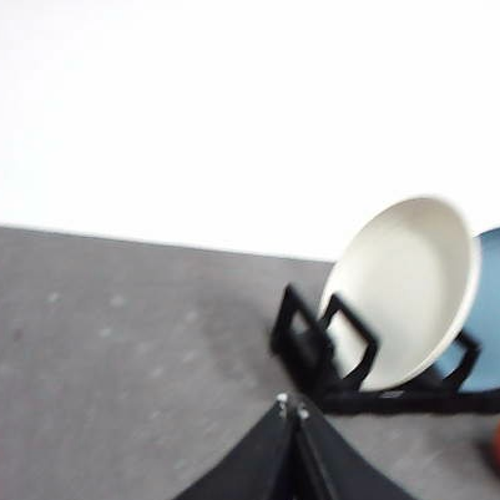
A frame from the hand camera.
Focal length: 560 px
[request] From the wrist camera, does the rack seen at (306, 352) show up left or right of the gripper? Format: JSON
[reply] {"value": "right"}
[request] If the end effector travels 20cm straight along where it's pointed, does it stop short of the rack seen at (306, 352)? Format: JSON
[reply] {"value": true}
